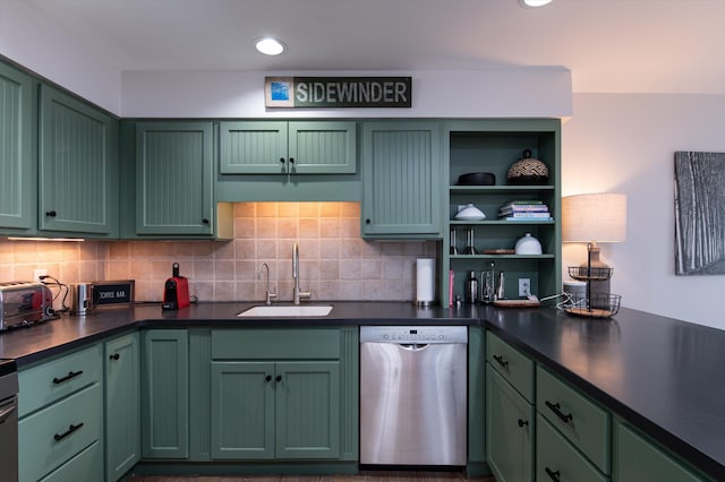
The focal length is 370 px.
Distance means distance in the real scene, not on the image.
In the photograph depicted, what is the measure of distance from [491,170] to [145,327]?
2461 millimetres

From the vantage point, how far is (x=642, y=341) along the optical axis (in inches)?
61.6

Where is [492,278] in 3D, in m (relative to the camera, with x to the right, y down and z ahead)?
(0.93, 0.27, 2.68)

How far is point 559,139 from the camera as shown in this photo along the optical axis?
8.02ft

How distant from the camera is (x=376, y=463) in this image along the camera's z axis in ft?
6.99

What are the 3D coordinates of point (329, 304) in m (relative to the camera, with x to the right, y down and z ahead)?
(-0.24, 0.45, 2.65)

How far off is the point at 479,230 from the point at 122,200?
2436mm

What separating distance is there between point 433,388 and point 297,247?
1296 mm

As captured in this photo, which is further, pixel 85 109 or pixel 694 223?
pixel 694 223

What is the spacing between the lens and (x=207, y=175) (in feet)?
7.95

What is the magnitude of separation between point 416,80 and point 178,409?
244 centimetres

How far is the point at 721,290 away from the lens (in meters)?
2.76

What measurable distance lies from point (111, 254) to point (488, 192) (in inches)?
109

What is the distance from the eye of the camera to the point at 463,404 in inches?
83.5

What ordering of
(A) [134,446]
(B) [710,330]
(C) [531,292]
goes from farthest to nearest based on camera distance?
(C) [531,292], (A) [134,446], (B) [710,330]

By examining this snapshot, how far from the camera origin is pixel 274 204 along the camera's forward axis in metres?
2.75

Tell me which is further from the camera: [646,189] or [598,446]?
[646,189]

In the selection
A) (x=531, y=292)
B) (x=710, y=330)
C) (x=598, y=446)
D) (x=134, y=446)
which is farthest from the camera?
(x=531, y=292)

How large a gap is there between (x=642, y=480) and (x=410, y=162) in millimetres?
1908

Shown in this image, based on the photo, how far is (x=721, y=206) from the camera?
8.93 ft

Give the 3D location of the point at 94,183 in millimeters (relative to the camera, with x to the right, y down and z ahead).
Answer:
(-1596, -341, 2223)

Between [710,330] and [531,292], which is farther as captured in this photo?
[531,292]

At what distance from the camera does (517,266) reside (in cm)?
271
